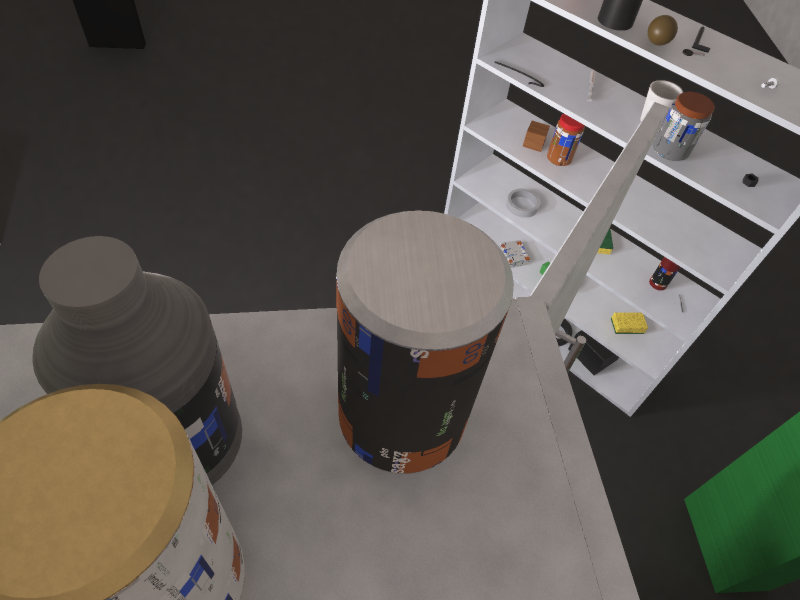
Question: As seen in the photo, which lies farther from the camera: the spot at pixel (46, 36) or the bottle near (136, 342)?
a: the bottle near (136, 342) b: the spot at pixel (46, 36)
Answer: b

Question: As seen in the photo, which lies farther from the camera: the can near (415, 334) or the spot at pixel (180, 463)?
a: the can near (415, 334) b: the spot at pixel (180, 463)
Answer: a

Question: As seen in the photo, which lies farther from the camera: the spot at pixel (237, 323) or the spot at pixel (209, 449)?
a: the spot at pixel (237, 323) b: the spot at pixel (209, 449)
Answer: a

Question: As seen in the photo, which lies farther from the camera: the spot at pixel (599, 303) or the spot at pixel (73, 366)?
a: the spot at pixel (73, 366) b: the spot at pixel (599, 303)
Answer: b

